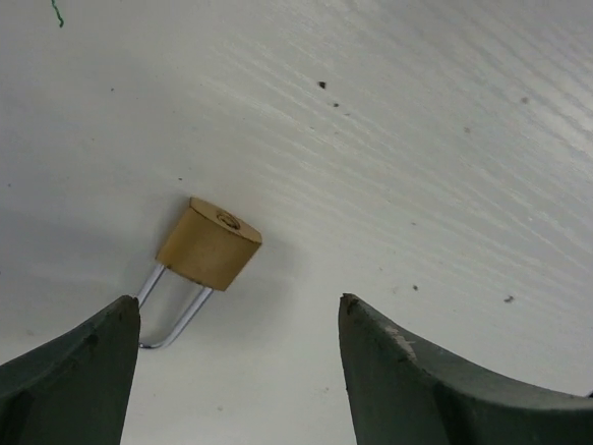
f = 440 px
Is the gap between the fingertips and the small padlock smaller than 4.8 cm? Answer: yes
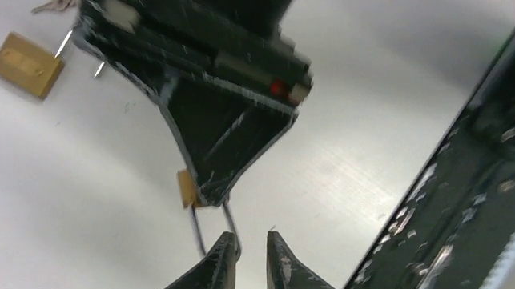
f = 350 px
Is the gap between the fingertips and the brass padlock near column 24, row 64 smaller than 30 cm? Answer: no
